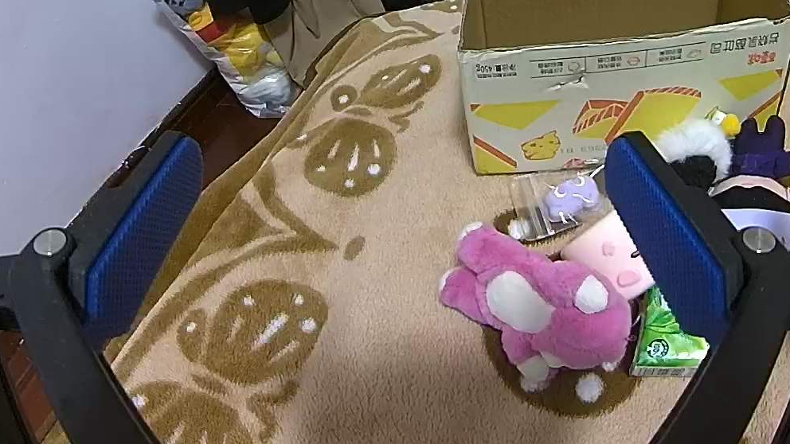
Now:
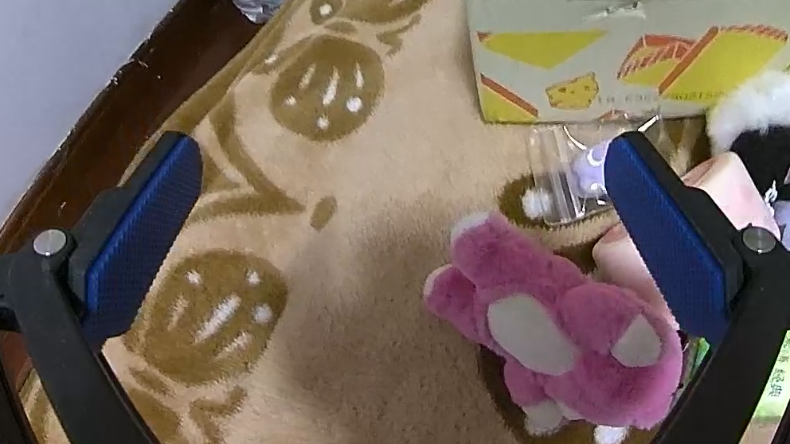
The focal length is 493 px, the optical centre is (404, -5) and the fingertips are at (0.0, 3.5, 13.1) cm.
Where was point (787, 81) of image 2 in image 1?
[700, 124]
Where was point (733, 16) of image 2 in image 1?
[653, 81]
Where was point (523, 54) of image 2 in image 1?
[503, 119]
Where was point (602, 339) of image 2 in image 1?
[568, 295]
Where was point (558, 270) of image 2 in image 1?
[535, 256]
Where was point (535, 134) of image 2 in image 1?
[515, 180]
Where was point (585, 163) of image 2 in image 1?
[554, 197]
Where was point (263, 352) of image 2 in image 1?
[311, 352]
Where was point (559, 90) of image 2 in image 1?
[531, 145]
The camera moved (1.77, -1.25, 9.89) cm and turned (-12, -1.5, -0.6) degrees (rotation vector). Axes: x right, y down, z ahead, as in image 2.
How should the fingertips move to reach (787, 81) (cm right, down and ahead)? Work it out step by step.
Same point in image 1: (700, 124)
Lens distortion: too large to triangulate
Estimated depth ≈ 18.2 cm
Right of the camera ≈ 18.5 cm
Down from the camera ≈ 4.1 cm
From the fingertips = (right, down, depth) − fingertips = (18.5, 4.1, 18.2) − (0.0, 3.5, 13.1) = (18.5, 0.6, 5.1) cm
If I closed now, would that point be between the fingertips? no
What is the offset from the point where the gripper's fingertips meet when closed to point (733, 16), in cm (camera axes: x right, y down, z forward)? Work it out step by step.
Same point in image 1: (653, 81)
Lens distortion: too large to triangulate
Estimated depth ≈ 19.3 cm
Right of the camera ≈ 15.4 cm
Down from the camera ≈ 1.0 cm
From the fingertips = (right, down, depth) − fingertips = (15.4, 1.0, 19.3) − (0.0, 3.5, 13.1) = (15.4, -2.5, 6.2) cm
If I closed now, would that point be between the fingertips? no
